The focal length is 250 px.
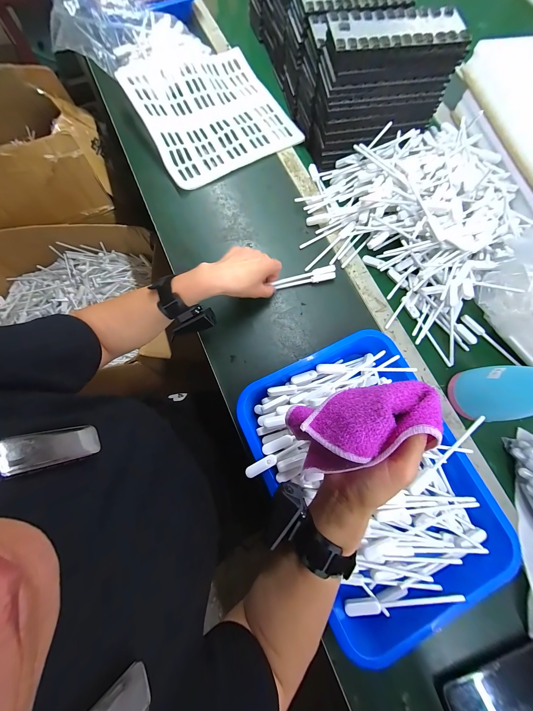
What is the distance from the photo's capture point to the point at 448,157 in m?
0.450

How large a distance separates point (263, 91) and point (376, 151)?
324 mm

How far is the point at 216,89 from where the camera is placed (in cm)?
54.9

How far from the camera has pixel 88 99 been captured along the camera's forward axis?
101.1 cm

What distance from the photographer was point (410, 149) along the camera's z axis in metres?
0.455

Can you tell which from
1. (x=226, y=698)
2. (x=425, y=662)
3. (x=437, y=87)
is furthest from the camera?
(x=437, y=87)

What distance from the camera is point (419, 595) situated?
31.6 cm

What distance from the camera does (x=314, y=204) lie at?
486 millimetres

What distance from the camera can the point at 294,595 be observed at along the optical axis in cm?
27.7

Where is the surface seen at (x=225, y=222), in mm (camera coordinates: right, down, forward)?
(-82, -263, 486)

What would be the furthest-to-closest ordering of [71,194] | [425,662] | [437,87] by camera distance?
[71,194] > [437,87] > [425,662]

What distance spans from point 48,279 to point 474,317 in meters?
1.099

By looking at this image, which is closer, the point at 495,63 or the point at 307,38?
the point at 307,38

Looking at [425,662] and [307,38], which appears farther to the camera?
[307,38]

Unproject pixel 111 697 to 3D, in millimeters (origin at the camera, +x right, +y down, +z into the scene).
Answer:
(-90, 198, 143)

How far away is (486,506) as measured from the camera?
0.331m

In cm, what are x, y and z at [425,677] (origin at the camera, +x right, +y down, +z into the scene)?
(20.6, 41.7, 31.9)

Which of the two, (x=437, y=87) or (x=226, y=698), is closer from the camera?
(x=226, y=698)

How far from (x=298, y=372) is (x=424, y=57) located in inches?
20.03

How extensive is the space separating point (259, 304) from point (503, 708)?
2.037 ft

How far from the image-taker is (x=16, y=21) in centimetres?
84.8

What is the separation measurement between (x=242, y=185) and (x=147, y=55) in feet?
1.160

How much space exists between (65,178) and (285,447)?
0.847 meters
